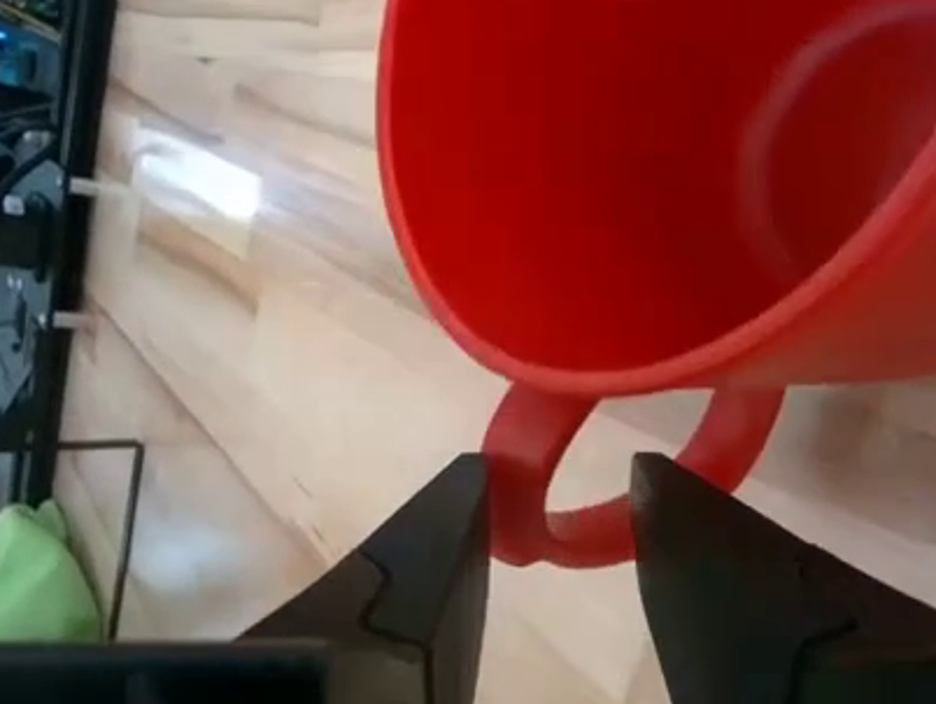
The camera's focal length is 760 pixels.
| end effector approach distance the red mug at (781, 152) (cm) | 5 |
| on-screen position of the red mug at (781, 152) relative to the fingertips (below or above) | above |
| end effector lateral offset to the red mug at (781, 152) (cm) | 4 to the right |
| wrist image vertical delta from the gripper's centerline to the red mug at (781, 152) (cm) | 4 up |
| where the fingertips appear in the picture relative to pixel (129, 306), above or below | below |
